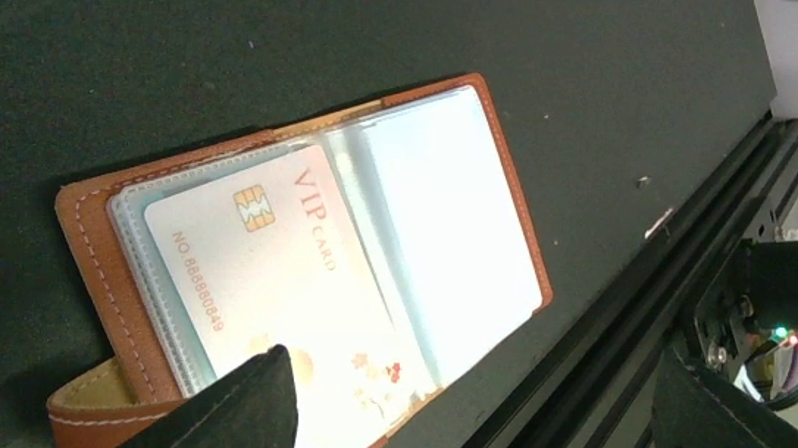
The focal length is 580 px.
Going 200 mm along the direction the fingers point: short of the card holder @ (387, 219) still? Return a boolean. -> false
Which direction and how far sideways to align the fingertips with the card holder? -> left by 30 mm
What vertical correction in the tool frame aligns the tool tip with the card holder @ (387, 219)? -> down by 21 mm
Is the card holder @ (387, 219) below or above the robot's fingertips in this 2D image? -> above
